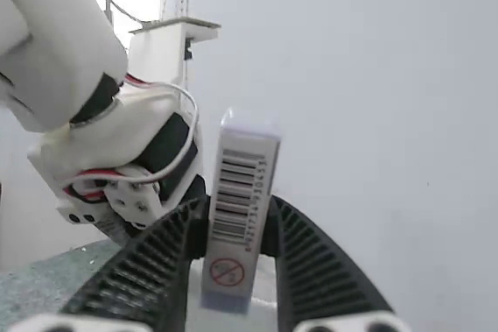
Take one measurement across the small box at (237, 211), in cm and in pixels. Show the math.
Real size ≈ 1.6 cm
Edge pixels: (210, 207), (265, 216)
Size in the image = √((265 − 210)² + (216 − 207)²) = 56 px
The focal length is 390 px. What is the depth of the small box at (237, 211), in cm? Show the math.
Depth = focal length × real size / size in the image = 390 × 1.6 / 56 = 11.1 cm
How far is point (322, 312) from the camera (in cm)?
7.9
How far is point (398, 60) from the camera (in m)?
0.394
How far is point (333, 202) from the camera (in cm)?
43.8
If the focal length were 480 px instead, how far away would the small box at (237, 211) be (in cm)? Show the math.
Depth = focal length × real size / size in the image = 480 × 1.6 / 56 = 13.7 cm
